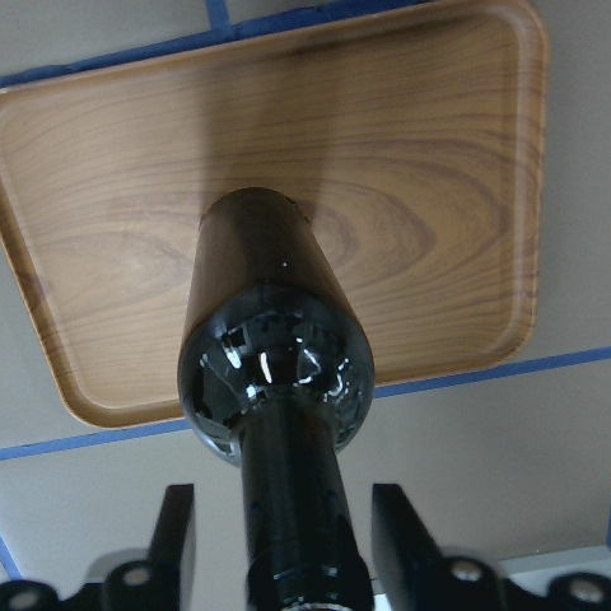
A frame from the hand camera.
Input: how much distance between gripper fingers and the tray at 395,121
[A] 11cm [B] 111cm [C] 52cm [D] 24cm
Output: [D] 24cm
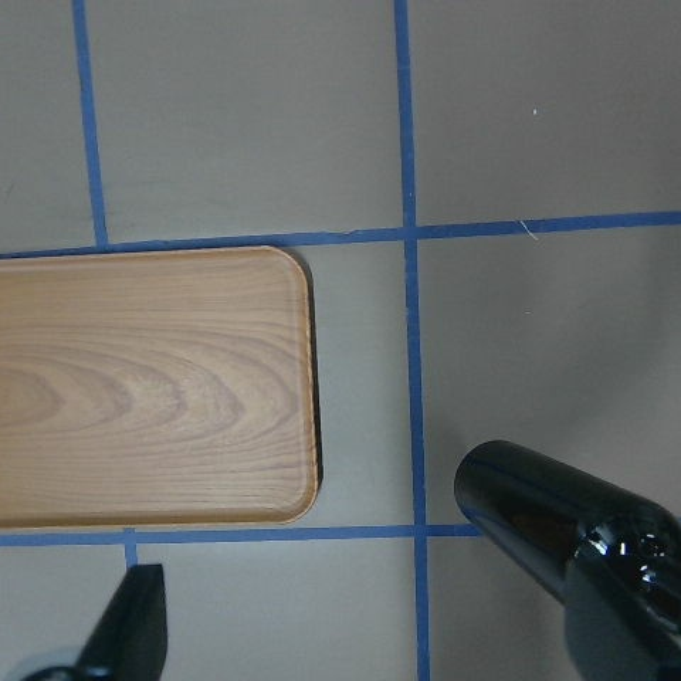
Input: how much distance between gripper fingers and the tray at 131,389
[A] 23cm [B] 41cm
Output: [B] 41cm
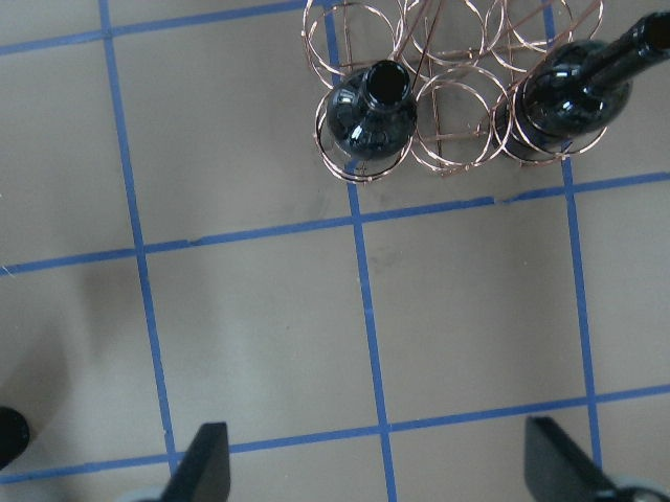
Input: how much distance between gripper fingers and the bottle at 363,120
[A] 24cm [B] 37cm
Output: [A] 24cm
